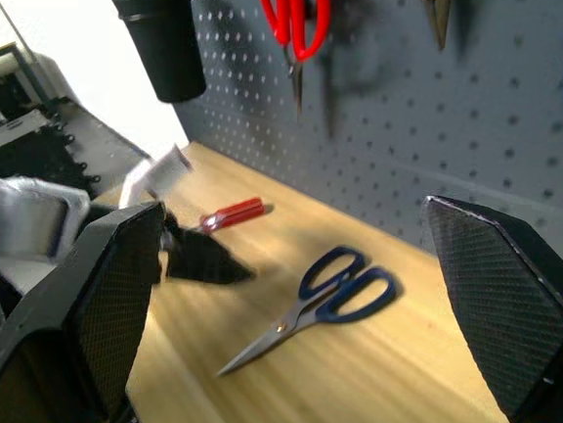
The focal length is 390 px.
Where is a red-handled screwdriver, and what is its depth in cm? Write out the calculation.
Pixel: (234, 214)
Edges: (200, 226), (264, 204)
Apparent size = sqrt((264 - 200)^2 + (226 - 204)^2) = 68 px
Real size ≈ 9.0 cm
Distance from the camera = focal length * real size / apparent size = 390 * 9.0 / 68 = 51.6 cm
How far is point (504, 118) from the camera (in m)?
0.247
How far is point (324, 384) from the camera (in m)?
0.302
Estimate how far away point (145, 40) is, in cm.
39.7
